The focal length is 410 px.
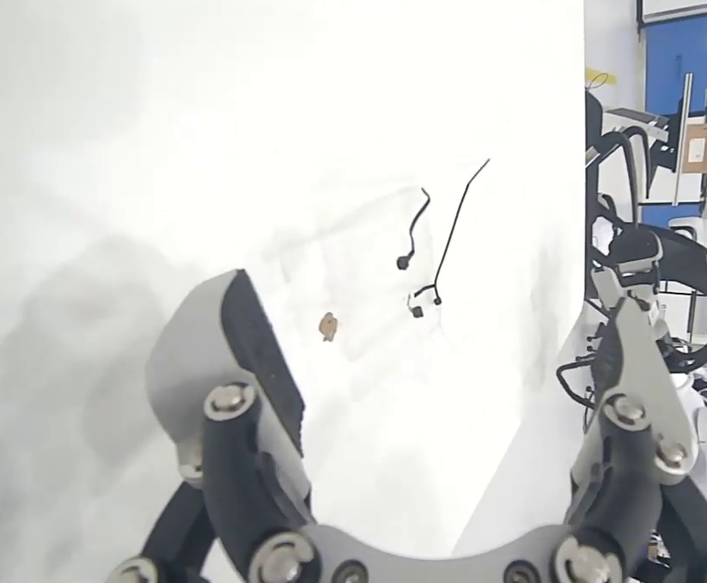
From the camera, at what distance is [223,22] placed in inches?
5.95

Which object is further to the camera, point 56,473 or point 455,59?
point 455,59

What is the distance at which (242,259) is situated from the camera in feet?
0.542

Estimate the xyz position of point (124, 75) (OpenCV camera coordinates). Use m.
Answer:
(-0.066, -0.063, 0.131)

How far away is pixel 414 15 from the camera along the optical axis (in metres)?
0.230

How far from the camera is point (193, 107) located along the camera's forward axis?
14.7cm

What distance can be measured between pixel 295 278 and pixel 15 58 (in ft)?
0.352

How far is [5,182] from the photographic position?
114mm

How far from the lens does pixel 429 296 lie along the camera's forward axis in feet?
0.870

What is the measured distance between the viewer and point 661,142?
185.9 centimetres

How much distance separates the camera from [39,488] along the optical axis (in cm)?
12.3

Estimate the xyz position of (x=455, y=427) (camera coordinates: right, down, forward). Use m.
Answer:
(0.076, 0.102, 0.299)

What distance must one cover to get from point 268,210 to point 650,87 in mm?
5941

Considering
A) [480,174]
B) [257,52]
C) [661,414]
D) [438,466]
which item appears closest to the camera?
[661,414]

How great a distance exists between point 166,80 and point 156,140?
0.020 meters

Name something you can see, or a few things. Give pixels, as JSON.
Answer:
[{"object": "zip tie", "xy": [458, 221]}]

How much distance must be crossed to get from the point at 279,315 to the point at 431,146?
0.152 metres

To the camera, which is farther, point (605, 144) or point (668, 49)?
point (668, 49)
